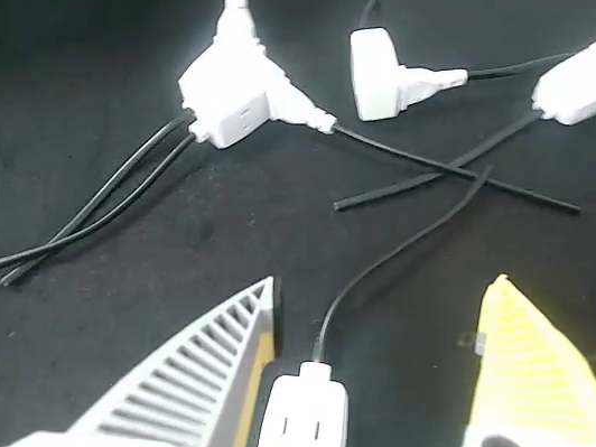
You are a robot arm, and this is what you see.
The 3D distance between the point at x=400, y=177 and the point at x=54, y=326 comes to 0.180 m.
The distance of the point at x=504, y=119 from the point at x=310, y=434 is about 0.197 m.
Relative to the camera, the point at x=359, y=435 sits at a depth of 0.206 m.
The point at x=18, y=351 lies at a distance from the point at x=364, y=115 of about 0.204 m.
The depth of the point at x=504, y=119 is 0.281 m.
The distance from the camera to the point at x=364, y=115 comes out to 0.282 m.
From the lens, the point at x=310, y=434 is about 0.186 m away.
